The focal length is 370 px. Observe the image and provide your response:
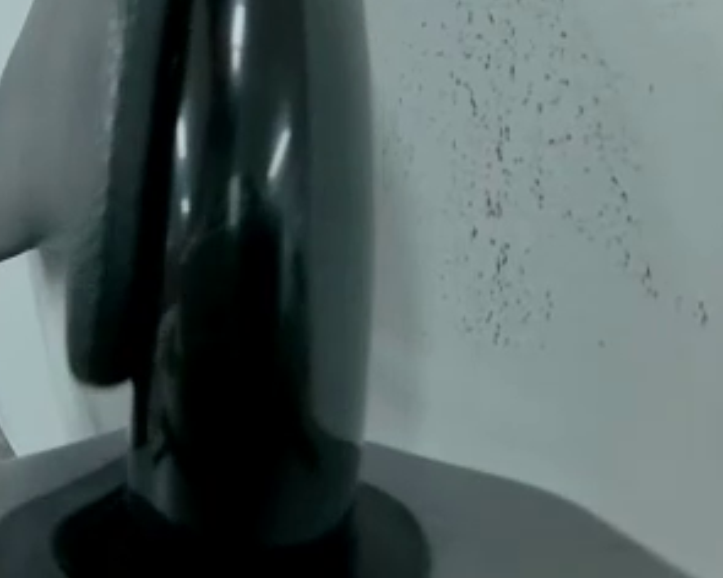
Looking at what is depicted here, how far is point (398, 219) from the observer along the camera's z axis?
0.120 meters

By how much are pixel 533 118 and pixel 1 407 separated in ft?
4.845

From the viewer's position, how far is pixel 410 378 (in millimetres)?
133

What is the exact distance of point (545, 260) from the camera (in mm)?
105

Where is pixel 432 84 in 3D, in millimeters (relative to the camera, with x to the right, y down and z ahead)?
(24, -58, 103)

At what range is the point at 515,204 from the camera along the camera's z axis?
0.104 m

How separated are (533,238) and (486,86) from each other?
42 millimetres

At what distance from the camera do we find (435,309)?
0.404ft

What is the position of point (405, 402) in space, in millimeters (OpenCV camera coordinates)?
(16, 40, 137)

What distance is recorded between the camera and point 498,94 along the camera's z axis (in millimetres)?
97

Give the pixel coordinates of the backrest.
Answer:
(246, 113)

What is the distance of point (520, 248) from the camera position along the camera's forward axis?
10.7cm

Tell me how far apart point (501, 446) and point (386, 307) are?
0.194 ft

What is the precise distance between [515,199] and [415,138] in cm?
3.3

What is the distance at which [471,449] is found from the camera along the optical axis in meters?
0.129
